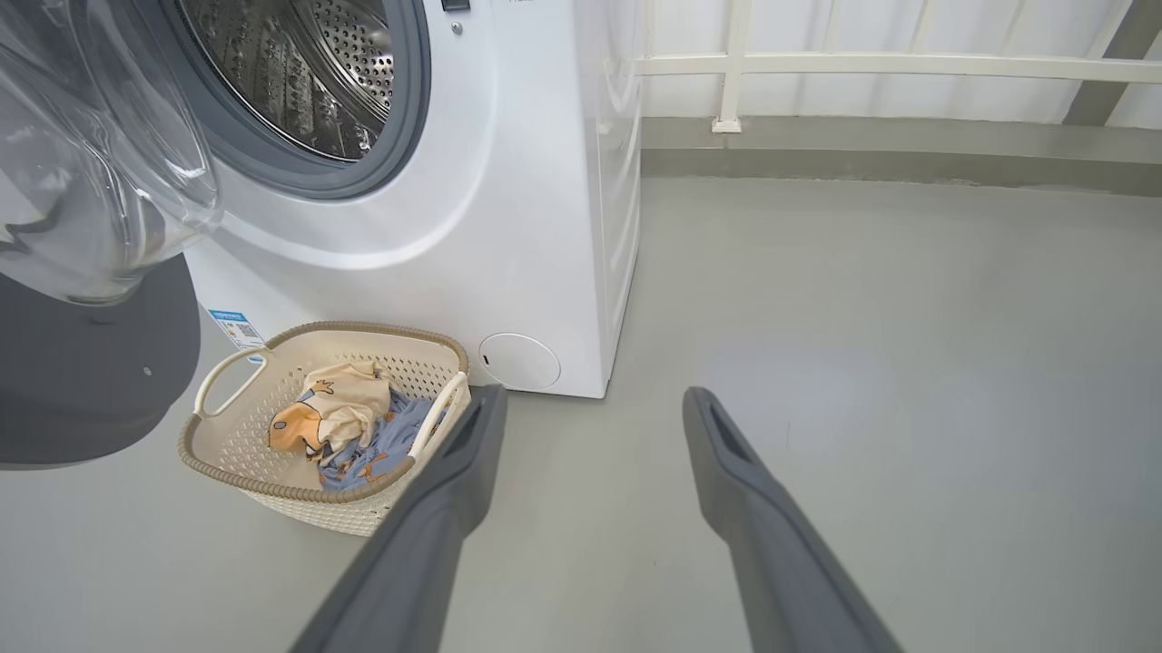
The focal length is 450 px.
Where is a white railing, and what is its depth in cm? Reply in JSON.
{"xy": [736, 62], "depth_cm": 99.7}
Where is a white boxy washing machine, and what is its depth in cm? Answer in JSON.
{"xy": [421, 125], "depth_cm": 39.7}
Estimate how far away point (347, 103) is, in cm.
58.6
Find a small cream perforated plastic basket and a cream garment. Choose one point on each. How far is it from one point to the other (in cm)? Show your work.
Small cream perforated plastic basket: pixel (223, 450), depth ≈ 48.5 cm
Cream garment: pixel (345, 400), depth ≈ 53.3 cm
Difference in the image plane ≈ 12.2 cm
Depth difference = 53.3 - 48.5 = 4.8 cm
Straight-line distance = √(difference in the image plane² + depth difference²) = √(12.2² + 4.8²) = 13.1 cm
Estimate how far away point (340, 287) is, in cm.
53.6
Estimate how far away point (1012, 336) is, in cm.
61.8
